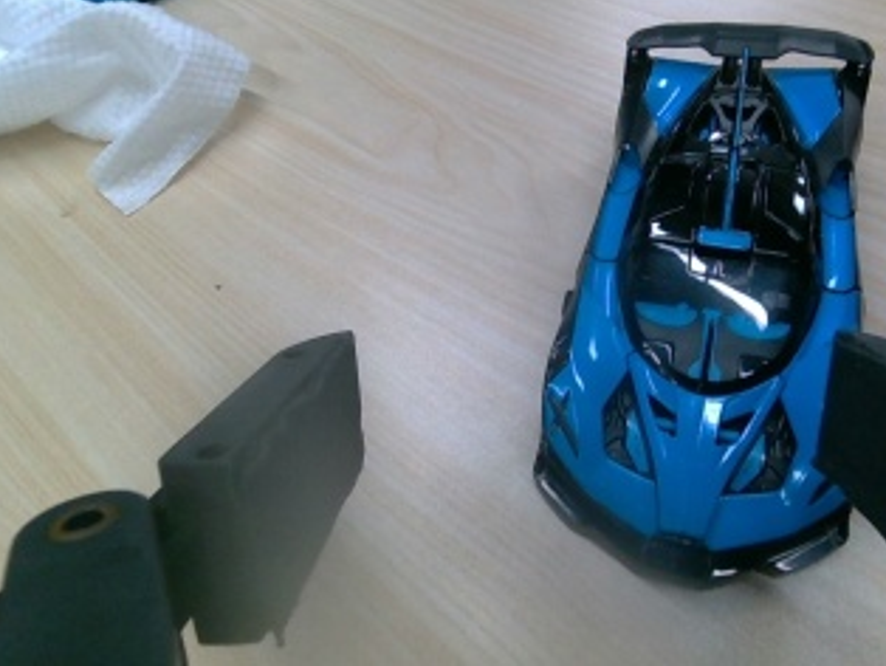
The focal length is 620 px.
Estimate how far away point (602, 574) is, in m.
0.130
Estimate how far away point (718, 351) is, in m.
0.131
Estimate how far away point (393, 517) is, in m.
0.141
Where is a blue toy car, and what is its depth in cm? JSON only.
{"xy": [712, 303], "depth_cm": 13.5}
